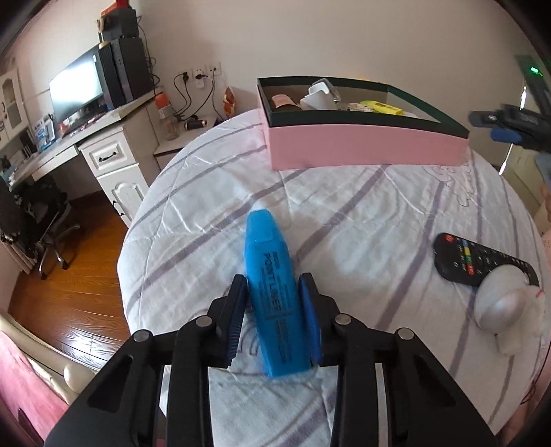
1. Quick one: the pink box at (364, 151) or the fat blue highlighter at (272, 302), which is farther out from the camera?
The pink box
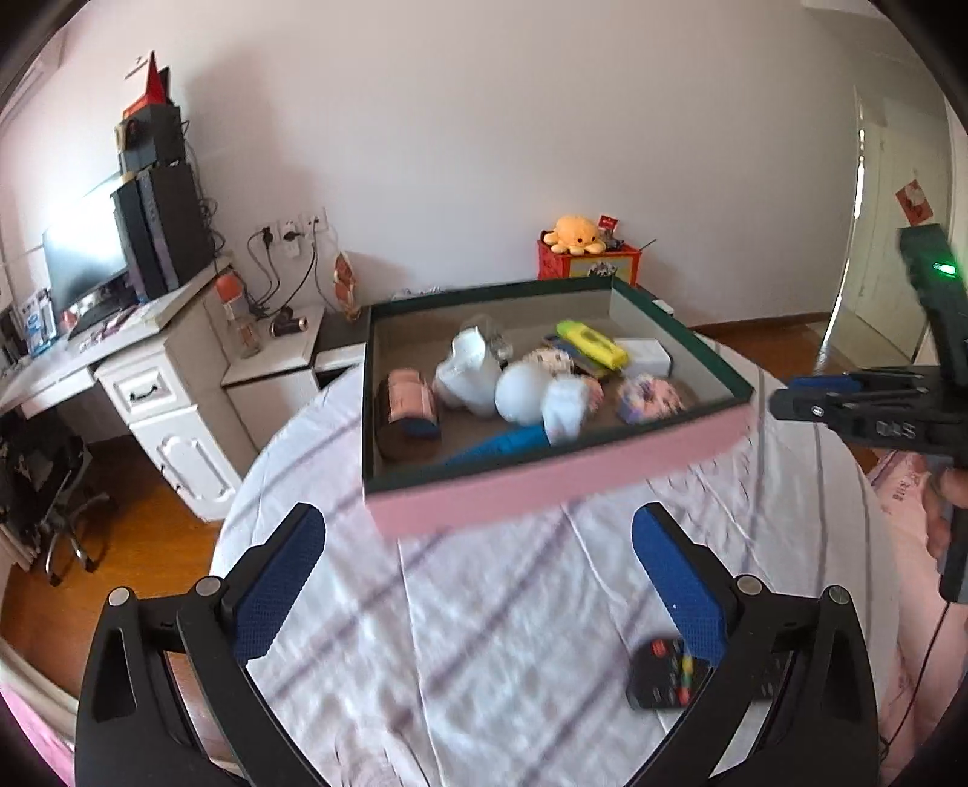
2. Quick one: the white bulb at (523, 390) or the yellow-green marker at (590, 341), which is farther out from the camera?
The yellow-green marker
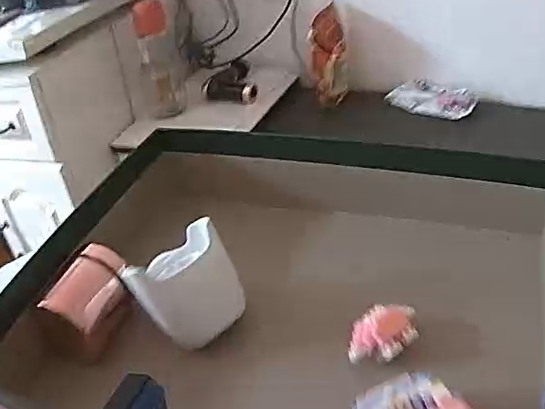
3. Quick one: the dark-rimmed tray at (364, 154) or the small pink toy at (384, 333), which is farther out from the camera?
The dark-rimmed tray
